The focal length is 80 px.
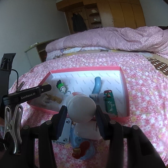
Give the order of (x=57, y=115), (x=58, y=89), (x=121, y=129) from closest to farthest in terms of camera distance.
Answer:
(x=121, y=129), (x=57, y=115), (x=58, y=89)

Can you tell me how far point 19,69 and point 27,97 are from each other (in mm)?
1580

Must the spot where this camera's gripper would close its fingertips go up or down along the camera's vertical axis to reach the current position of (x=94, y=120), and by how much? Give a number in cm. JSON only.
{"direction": "down", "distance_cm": 3.0}

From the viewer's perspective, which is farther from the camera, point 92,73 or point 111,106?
point 92,73

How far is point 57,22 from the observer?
212.2cm

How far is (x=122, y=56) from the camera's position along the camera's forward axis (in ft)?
1.38

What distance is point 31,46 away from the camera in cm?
116.5

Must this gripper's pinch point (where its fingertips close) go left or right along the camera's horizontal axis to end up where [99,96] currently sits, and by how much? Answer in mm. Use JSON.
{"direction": "right", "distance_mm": 41}

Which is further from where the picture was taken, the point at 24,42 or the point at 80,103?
the point at 24,42

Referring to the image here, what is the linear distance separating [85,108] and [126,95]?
12.0 centimetres

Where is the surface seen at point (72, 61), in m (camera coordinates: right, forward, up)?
(-0.067, 0.442, 0.132)

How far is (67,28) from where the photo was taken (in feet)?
9.09

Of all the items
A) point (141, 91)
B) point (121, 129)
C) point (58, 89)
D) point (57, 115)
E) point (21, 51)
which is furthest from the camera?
point (21, 51)

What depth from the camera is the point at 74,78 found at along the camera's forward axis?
11.55 inches

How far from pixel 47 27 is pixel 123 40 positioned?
2.23m

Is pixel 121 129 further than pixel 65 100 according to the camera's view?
No

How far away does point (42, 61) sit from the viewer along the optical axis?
1.35 meters

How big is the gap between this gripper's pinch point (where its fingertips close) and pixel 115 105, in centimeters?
9.5

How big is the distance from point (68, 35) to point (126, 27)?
3.01 meters

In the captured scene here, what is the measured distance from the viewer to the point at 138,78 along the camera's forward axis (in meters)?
0.21

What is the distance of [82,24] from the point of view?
2622 mm

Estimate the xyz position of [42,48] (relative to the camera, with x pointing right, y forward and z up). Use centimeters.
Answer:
(-81.1, 132.3, 71.4)

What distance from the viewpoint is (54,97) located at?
0.23 meters

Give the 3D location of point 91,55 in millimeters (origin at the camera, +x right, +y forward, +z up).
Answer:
(50, 526, 202)

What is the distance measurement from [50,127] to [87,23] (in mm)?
3648

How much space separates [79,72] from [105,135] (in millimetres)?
253

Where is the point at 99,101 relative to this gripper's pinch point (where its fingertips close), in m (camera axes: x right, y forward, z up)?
(0.039, 0.055, -0.001)
